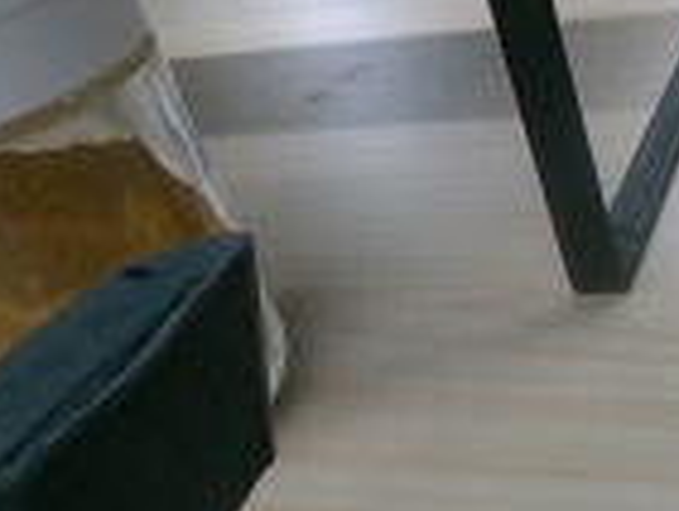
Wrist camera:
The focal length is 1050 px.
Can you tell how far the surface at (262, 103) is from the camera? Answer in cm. 47.4
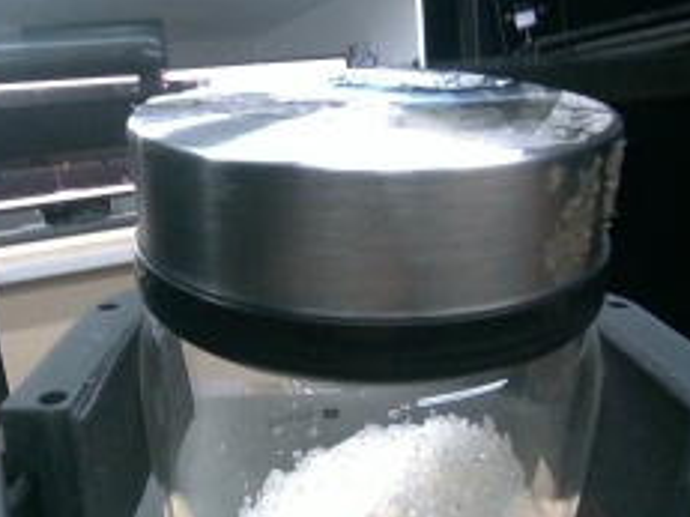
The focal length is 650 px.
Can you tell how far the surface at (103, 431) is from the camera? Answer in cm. 7.5
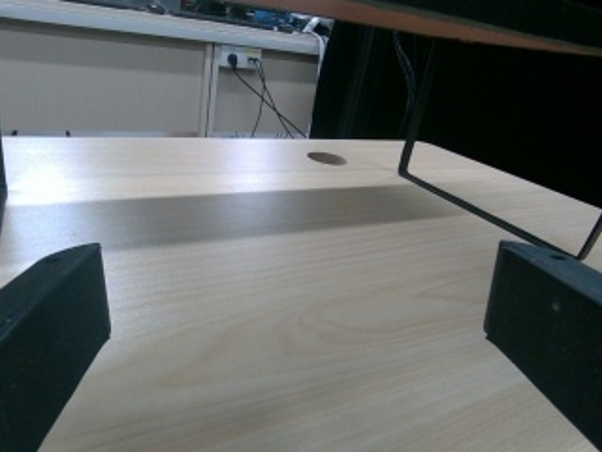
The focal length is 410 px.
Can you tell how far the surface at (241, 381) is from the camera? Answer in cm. 19.2
